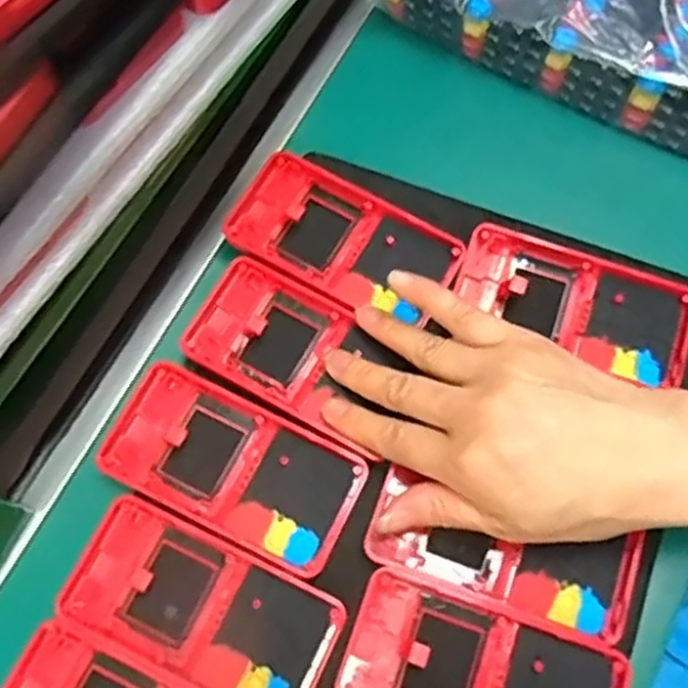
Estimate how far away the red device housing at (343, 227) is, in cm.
40.7
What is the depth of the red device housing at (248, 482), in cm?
36.9
